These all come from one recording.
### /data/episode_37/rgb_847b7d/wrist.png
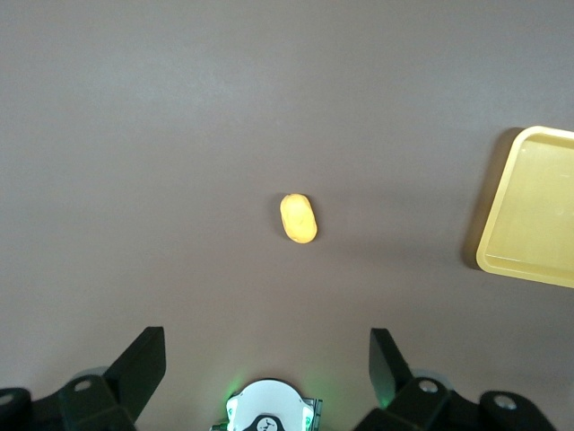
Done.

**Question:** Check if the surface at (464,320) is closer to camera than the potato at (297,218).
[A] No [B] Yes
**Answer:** A

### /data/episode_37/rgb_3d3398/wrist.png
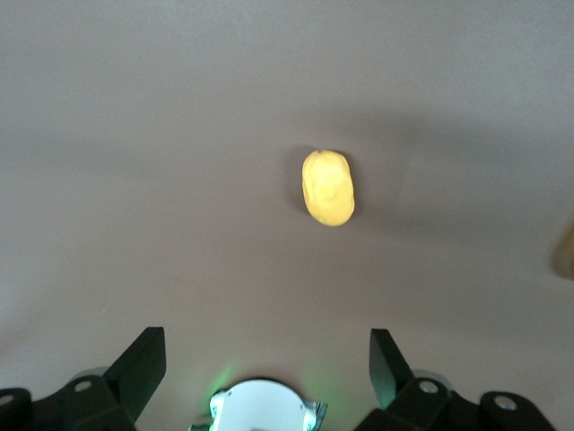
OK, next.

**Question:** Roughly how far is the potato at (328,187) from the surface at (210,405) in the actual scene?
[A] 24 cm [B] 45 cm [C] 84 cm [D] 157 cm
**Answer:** B

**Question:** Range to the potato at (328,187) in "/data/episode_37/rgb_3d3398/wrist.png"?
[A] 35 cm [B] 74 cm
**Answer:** A

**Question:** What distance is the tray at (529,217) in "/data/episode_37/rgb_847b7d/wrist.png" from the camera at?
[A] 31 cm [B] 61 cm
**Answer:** B

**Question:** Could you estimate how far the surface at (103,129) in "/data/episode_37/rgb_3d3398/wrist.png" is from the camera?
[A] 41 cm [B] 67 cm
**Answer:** A

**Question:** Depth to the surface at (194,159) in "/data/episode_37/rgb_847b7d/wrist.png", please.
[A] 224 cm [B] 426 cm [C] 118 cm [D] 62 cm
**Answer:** D

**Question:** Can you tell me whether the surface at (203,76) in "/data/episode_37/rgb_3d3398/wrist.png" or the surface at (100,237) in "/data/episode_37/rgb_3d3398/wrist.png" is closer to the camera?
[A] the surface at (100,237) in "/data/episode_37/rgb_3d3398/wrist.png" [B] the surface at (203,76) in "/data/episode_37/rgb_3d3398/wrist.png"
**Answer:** B

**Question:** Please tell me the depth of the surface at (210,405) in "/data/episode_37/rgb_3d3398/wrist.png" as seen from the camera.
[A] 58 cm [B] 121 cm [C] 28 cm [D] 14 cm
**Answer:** A

